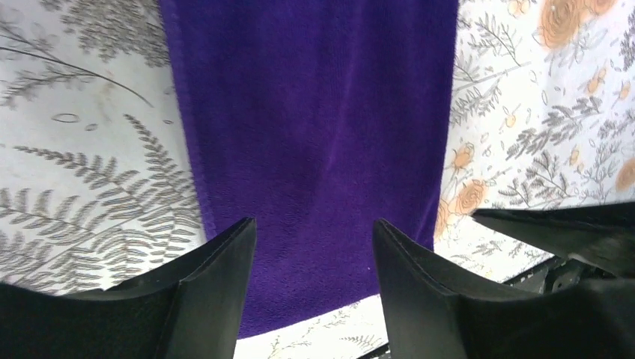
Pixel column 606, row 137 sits 0.298 m from the camera.
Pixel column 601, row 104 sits 0.277 m from the camera.
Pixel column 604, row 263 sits 0.160 m from the camera.
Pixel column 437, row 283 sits 0.075 m from the camera.
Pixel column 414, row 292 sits 0.084 m from the camera.
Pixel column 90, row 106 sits 0.136 m from the camera.
